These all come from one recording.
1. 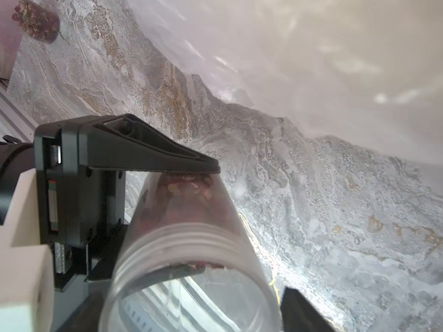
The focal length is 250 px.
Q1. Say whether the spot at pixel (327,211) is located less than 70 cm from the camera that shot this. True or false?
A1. true

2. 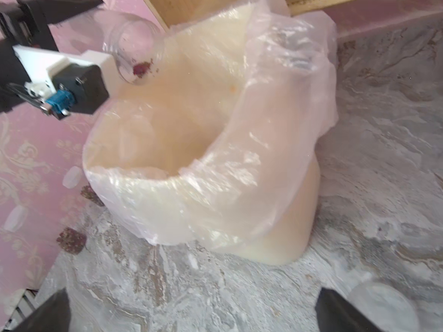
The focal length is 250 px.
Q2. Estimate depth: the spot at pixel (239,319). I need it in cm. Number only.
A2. 37.6

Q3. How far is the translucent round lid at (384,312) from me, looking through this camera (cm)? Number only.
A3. 31.2

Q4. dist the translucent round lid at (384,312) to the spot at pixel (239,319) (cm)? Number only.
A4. 17.7

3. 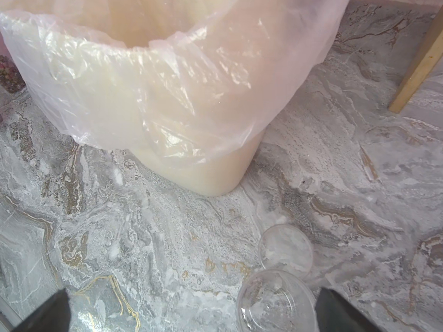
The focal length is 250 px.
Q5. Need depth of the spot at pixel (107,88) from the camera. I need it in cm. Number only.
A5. 14.5

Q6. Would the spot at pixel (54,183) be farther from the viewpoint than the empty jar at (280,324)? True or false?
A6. true

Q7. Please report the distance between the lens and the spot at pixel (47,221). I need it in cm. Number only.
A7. 38.4

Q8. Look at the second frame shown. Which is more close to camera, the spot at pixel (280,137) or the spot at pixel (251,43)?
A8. spot at pixel (280,137)

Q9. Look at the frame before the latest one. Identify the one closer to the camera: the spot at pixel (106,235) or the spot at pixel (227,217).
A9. spot at pixel (227,217)

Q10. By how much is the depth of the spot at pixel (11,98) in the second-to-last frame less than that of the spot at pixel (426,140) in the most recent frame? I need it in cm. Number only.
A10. 16.1

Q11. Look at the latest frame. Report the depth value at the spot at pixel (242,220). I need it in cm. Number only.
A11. 35.7

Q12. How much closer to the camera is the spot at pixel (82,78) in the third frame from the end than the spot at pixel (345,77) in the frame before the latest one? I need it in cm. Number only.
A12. 9.6

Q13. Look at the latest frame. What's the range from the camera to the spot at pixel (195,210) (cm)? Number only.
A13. 36.9

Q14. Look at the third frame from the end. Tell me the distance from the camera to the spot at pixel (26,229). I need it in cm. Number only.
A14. 11.0

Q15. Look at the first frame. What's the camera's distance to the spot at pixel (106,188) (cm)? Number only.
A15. 17.1

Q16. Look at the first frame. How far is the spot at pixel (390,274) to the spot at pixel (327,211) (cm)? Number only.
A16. 7.7

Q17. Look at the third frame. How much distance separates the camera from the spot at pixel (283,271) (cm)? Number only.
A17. 32.7

